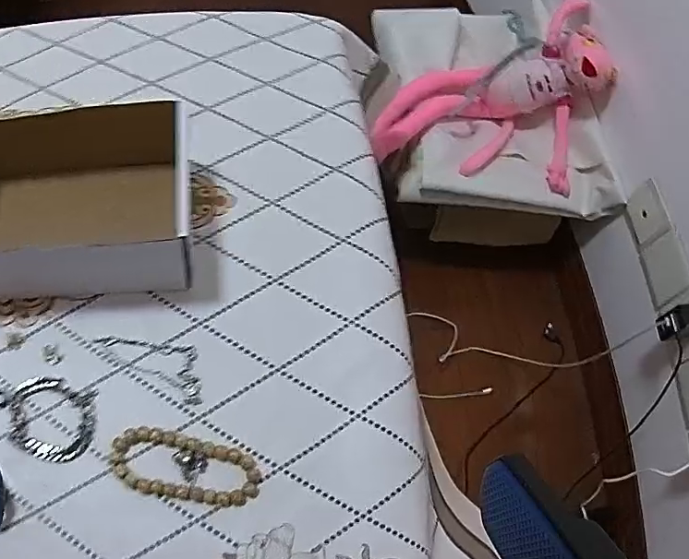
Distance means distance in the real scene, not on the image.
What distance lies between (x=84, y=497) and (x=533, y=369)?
76.1 centimetres

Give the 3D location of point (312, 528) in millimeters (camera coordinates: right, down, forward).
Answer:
(-16, 156, 336)

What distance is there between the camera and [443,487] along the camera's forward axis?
0.442 meters

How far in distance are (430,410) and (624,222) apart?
0.420 meters

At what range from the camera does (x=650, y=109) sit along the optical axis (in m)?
0.717

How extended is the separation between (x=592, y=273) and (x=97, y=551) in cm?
84.7

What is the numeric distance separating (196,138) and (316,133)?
0.102 m

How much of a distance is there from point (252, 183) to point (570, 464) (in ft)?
2.315

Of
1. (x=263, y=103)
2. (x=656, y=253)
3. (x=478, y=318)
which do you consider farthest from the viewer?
(x=478, y=318)

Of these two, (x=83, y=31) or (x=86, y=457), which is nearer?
(x=86, y=457)

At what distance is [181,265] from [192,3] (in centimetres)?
107.3

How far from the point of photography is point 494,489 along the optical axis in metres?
0.107

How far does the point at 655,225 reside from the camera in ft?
2.429

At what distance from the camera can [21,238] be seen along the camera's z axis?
1.250 feet

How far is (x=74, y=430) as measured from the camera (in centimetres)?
33.1

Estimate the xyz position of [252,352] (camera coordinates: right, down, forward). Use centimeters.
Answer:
(-6.2, 5.0, 38.1)

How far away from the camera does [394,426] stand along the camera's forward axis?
1.228 ft

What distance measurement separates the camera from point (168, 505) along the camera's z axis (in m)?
0.324

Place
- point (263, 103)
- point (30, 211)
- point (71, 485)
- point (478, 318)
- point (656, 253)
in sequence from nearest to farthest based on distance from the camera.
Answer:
point (71, 485), point (30, 211), point (263, 103), point (656, 253), point (478, 318)

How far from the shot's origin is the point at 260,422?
36.0cm

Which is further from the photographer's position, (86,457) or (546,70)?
(546,70)

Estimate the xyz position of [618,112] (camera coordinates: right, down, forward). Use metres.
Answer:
(0.435, -0.256, 0.789)

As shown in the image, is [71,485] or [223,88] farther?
[223,88]
